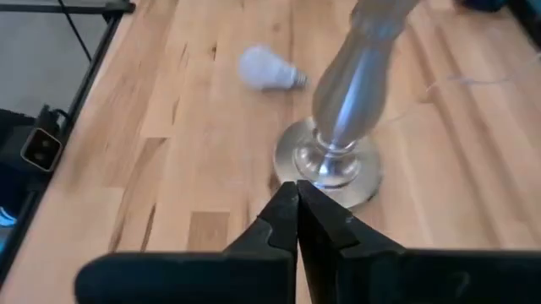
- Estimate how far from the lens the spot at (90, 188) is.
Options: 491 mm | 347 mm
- 347 mm
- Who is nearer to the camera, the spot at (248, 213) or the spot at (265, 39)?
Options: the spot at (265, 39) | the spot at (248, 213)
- the spot at (248, 213)
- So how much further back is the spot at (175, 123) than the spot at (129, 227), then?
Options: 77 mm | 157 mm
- 77 mm
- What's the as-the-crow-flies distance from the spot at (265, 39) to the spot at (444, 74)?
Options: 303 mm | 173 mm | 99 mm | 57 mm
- 303 mm
